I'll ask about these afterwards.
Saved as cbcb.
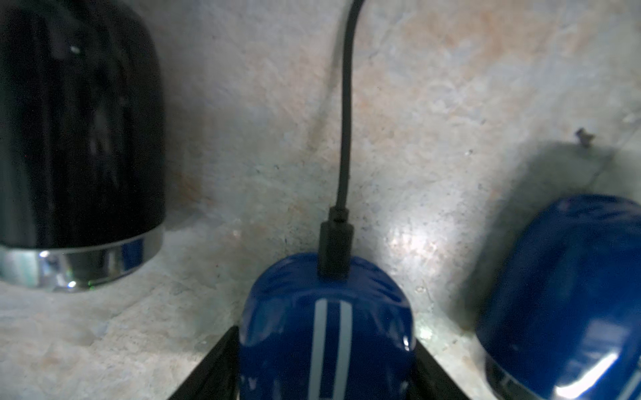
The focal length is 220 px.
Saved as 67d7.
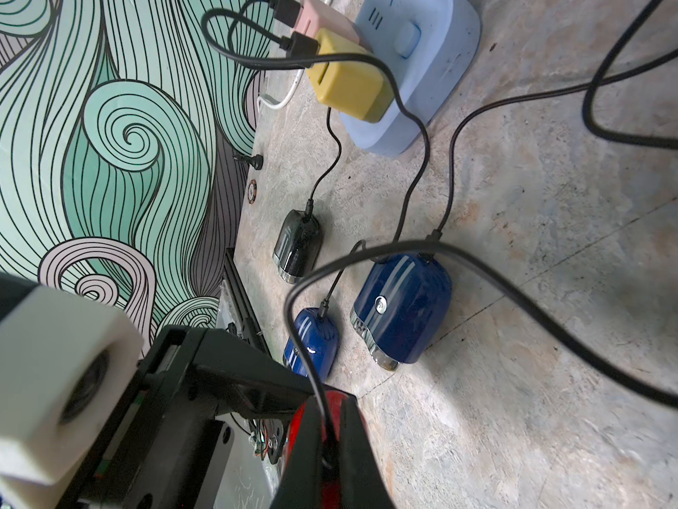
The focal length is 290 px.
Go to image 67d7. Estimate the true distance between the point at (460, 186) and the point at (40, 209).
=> 602 mm
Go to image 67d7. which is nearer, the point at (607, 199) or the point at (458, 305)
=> The point at (607, 199)
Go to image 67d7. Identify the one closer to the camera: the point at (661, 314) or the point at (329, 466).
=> The point at (329, 466)
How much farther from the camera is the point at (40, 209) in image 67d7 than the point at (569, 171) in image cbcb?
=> 354 mm
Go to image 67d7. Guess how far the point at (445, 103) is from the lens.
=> 179 mm
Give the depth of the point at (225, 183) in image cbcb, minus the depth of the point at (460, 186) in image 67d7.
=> -93 mm
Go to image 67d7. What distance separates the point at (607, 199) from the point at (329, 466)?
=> 138 mm
